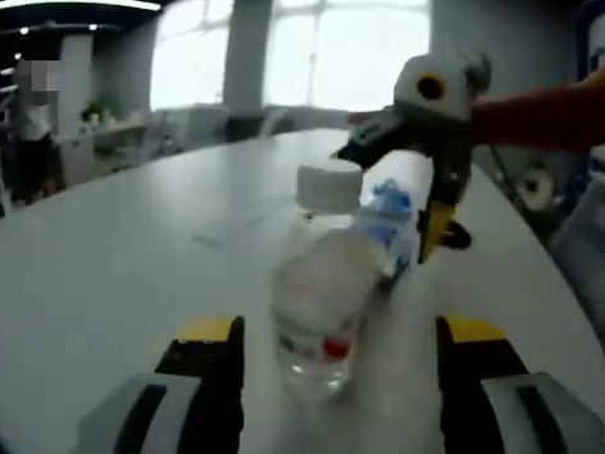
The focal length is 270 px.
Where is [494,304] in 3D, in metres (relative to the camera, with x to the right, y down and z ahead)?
(0.241, 0.107, 0.269)

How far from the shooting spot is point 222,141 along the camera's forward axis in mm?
2453

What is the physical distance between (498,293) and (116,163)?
10.047ft

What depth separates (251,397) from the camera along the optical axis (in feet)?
0.588

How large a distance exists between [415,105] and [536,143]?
0.208 meters

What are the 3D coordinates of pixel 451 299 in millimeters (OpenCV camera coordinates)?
(182, 94, 287)

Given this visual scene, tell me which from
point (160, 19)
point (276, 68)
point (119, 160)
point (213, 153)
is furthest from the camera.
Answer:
point (160, 19)

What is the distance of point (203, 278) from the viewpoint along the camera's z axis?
0.317m

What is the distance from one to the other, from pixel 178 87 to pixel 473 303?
4.216m

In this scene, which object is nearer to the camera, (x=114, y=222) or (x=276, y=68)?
(x=114, y=222)

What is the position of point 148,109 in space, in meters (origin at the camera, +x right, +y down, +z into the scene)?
(-2.649, -1.859, 3.609)

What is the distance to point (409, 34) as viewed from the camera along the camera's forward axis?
189.0cm

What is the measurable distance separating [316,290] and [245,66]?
3.307 meters

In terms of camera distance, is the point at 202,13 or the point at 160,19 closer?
the point at 202,13

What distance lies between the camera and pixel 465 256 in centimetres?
37.8

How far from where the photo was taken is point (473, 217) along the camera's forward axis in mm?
532

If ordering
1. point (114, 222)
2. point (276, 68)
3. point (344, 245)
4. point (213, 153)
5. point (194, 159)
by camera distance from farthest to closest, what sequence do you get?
point (276, 68), point (213, 153), point (194, 159), point (114, 222), point (344, 245)

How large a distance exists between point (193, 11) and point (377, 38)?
277.4cm

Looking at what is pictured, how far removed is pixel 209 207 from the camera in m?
0.517

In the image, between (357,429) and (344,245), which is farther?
(357,429)

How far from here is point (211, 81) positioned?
299.9 centimetres

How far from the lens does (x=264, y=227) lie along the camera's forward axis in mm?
449

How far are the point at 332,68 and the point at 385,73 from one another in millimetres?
556
